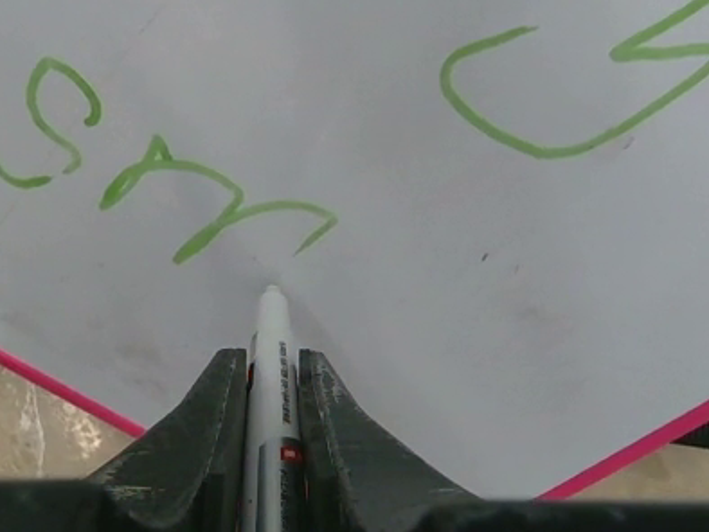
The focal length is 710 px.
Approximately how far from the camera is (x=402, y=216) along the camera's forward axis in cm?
18.0

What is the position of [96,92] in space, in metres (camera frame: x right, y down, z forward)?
(-0.062, -0.042, 0.165)

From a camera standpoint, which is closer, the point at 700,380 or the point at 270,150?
the point at 270,150

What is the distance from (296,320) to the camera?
0.664 ft

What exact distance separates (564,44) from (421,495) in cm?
11.0

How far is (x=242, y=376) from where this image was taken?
0.124 meters

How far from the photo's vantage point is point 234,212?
0.600 feet

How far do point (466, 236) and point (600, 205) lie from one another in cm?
3.2

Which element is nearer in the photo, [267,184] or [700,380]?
[267,184]

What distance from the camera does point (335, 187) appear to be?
0.176 metres

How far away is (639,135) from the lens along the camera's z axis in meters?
0.163

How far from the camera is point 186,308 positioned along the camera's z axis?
0.665ft

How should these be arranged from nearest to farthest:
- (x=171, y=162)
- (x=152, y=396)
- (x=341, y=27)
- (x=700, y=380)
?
1. (x=341, y=27)
2. (x=171, y=162)
3. (x=700, y=380)
4. (x=152, y=396)

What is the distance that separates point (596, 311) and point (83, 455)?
182mm

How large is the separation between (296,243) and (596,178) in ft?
0.244

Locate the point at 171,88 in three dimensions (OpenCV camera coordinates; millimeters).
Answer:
(-43, -42, 164)

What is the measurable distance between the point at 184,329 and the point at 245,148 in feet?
0.212

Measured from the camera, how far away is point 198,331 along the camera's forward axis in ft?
0.681

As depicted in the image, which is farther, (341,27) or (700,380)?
(700,380)

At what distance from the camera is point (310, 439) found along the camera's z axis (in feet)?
0.327

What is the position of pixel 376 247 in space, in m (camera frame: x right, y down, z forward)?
(0.005, -0.005, 0.186)

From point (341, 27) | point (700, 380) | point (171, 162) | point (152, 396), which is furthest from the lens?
point (152, 396)

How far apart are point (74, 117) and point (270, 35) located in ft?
0.179
